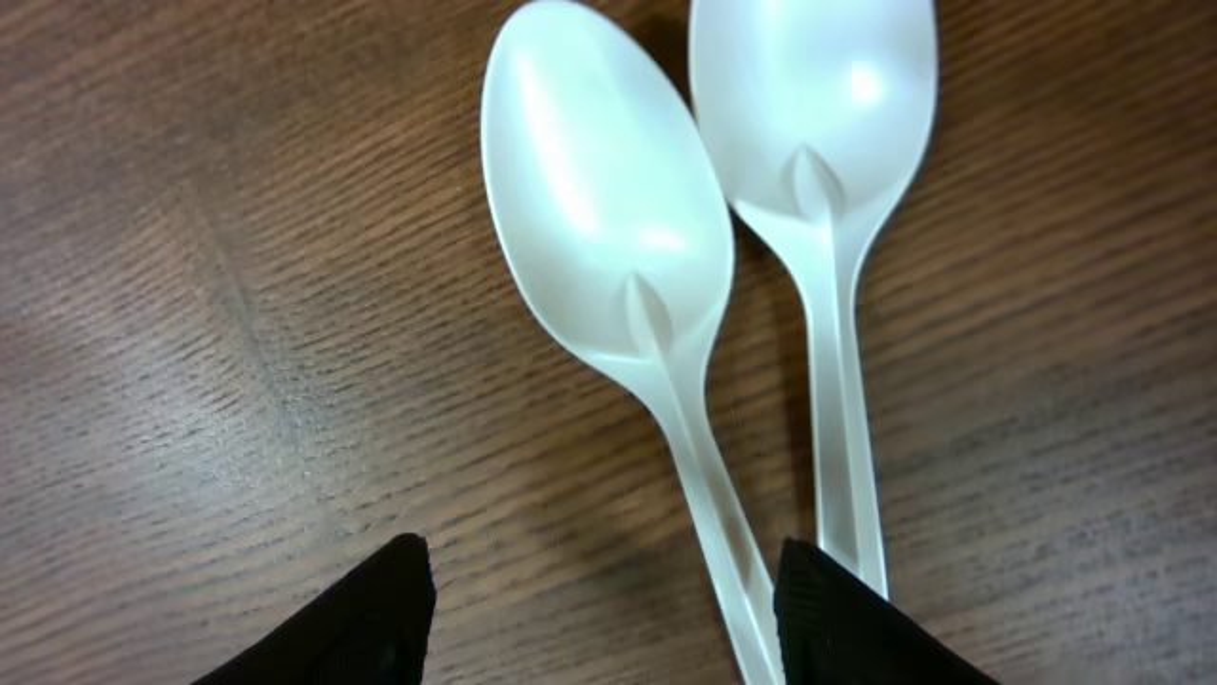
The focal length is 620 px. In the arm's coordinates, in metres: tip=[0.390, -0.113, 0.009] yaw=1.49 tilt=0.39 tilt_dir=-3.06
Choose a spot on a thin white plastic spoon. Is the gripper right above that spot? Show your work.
Thin white plastic spoon: pixel (812, 69)
Going straight down, the gripper lands at: (610, 520)
Error right in the picture: about 0.035 m
Error up in the picture: about 0.081 m
Picture right, in the arm's axes = (cos(yaw), sin(yaw)) = (cos(1.49), sin(1.49)) = (0.081, 0.997)
Picture up, in the arm's axes = (-sin(yaw), cos(yaw)) = (-0.997, 0.081)
Move = error right * picture right + error up * picture up = 0.035 * (0.081, 0.997) + 0.081 * (-0.997, 0.081) = (-0.078, 0.041) m
New position = tip + move = (0.390, -0.113) + (-0.078, 0.041) = (0.312, -0.072) m
Distance to move = sqrt((-0.078)^2 + 0.041^2) = 0.088 m
Lined up (within 0.02 m)? 0.088 >= 0.02, so no
